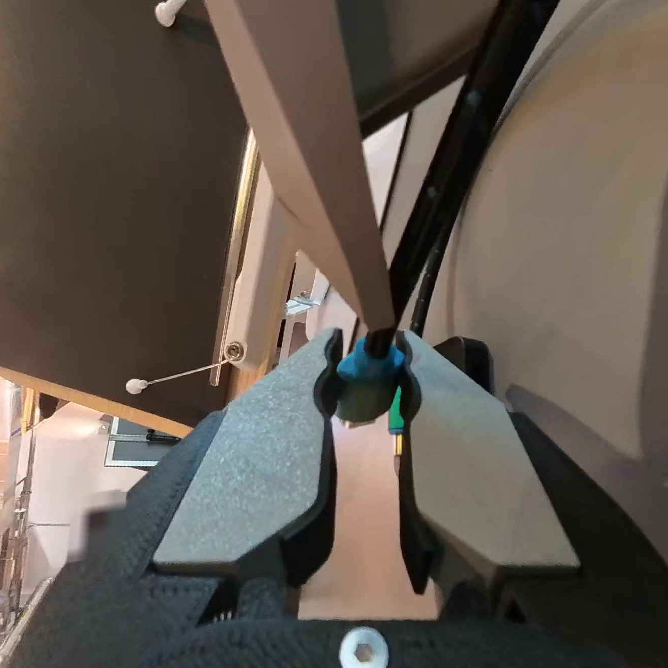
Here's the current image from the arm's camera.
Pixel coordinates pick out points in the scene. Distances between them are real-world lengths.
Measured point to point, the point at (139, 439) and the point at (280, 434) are 1996 millimetres apart.
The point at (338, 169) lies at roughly 67 millimetres from the camera.
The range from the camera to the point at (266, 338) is 263 millimetres.
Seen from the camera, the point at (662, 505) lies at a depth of 92 millimetres.
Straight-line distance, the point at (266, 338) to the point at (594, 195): 190 millimetres.
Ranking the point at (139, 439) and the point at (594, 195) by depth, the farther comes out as the point at (139, 439).
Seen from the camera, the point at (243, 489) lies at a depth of 75 millimetres.
